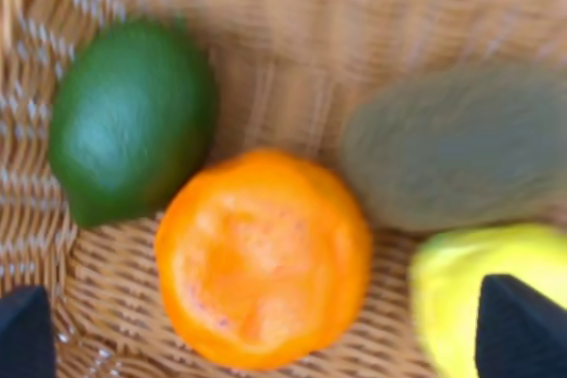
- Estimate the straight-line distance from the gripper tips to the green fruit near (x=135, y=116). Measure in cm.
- 12.1 centimeters.
